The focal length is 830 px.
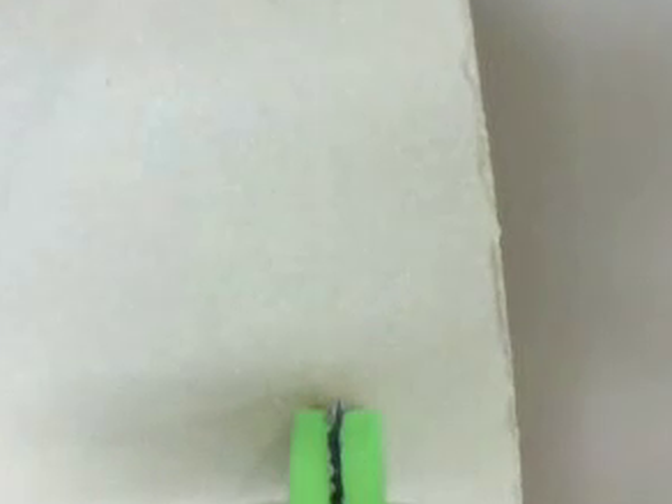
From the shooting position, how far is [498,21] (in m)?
0.194

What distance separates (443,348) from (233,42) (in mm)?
58

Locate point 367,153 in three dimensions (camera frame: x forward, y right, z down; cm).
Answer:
(11.9, 0.5, -1.4)

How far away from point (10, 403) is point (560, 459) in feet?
0.543

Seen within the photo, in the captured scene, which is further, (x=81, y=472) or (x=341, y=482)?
(x=81, y=472)

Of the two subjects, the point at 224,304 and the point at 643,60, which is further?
the point at 643,60

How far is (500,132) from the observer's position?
0.205 m

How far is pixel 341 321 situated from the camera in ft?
0.425

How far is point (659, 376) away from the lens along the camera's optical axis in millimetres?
222

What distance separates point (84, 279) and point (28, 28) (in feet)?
0.133

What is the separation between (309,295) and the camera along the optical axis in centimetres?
12.8

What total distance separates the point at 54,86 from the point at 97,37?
1.0cm

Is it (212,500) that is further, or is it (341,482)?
(212,500)

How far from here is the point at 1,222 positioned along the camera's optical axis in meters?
0.123

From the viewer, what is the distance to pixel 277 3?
0.362 feet

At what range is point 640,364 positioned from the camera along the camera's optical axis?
8.73 inches

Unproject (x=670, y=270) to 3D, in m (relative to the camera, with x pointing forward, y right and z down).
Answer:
(0.210, 0.091, 0.005)

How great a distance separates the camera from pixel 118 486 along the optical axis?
5.64 inches

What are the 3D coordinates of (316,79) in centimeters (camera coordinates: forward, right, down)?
(11.5, -0.3, -2.4)

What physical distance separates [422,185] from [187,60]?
0.039 metres

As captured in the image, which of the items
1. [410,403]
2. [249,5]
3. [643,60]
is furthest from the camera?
[643,60]

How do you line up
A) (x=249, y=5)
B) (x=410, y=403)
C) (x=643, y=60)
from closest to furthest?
(x=249, y=5) → (x=410, y=403) → (x=643, y=60)

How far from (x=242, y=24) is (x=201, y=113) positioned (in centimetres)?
1.5
